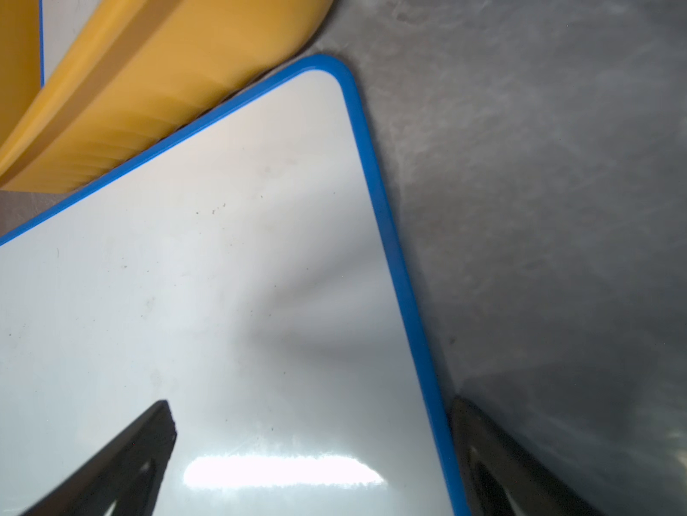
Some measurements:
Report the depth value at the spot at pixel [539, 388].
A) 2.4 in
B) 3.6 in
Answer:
B
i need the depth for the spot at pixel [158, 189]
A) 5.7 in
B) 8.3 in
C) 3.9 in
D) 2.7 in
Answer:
A
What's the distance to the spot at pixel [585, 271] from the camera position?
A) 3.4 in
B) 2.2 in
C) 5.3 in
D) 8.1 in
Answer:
A
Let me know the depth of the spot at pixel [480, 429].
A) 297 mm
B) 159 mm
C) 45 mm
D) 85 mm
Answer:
D
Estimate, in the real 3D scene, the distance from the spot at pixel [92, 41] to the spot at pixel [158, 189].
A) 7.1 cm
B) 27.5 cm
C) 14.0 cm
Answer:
A
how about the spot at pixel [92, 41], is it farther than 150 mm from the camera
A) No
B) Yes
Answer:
A
